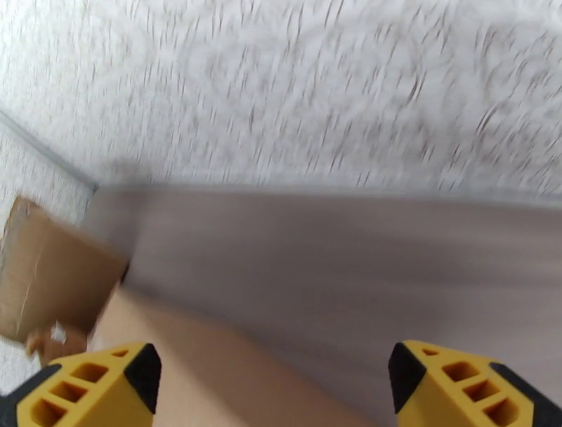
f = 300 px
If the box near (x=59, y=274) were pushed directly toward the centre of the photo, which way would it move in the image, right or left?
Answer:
Right.
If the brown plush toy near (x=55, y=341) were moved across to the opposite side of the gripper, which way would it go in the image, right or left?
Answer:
Right.
